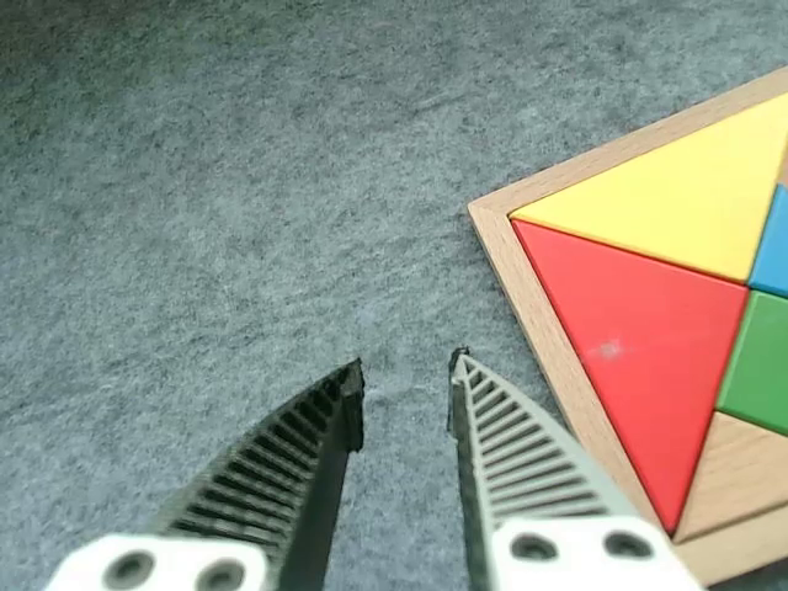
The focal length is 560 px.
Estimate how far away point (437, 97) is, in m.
0.215
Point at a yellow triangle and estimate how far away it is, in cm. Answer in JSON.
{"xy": [685, 203], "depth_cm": 16.5}
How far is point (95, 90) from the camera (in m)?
0.268
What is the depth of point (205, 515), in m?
0.080
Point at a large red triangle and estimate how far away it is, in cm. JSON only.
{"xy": [649, 325], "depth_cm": 15.4}
